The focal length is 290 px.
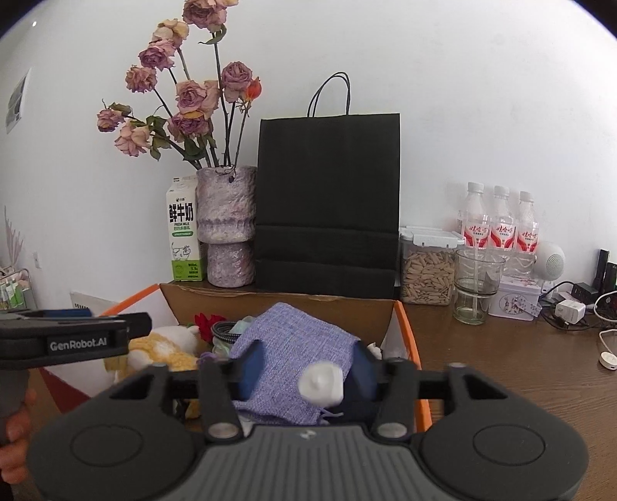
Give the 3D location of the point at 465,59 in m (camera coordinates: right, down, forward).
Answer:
(0.334, -0.470, 0.409)

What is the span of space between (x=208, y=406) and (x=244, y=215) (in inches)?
19.93

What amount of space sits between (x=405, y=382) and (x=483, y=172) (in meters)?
0.58

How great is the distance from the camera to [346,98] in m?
0.47

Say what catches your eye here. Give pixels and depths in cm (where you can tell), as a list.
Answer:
- seed jar [426, 266]: 46.8 cm
- milk carton [183, 231]: 58.3 cm
- black paper bag [328, 208]: 48.3 cm
- glass [476, 289]
- lilac pouch [293, 339]: 25.1 cm

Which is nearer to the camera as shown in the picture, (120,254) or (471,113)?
(471,113)

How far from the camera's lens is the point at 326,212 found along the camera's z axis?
486 mm

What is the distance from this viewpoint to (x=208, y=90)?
0.38 meters

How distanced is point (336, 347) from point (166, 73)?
2.689 feet

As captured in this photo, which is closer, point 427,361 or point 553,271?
point 427,361

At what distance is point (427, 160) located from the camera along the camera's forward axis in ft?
1.67

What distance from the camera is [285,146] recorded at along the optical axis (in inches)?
18.73

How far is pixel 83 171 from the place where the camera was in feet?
2.42

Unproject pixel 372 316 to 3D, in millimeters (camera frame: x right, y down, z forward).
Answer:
(76, 46, 337)

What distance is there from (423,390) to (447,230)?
0.54 m

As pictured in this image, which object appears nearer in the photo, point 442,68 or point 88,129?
point 442,68

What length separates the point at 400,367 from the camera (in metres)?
0.09

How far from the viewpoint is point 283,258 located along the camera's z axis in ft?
1.72
